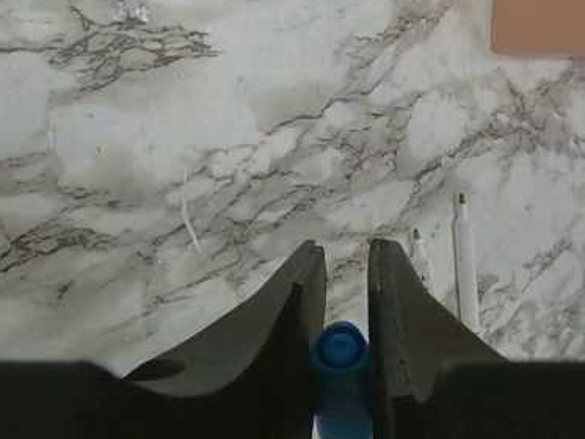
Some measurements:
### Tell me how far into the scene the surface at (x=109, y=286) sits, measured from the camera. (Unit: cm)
25.7 cm

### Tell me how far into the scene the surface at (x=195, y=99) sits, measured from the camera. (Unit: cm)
26.7 cm

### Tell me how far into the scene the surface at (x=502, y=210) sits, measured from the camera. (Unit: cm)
46.3 cm

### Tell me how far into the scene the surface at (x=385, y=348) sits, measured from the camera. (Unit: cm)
8.4 cm

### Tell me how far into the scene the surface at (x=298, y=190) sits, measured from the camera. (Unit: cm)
31.6 cm

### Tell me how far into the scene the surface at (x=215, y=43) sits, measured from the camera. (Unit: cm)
26.9 cm

